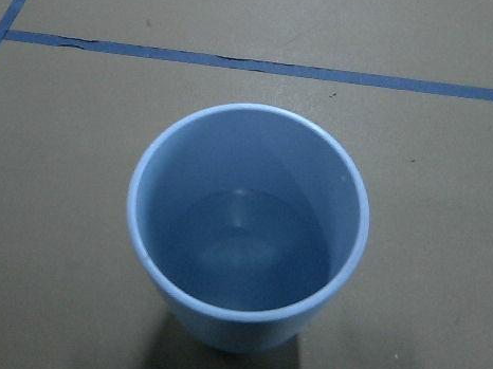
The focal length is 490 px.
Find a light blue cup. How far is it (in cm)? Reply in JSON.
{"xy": [250, 203], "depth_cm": 22.4}
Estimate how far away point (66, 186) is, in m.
0.28
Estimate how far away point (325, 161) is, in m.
0.18
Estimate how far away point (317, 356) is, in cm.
22.5
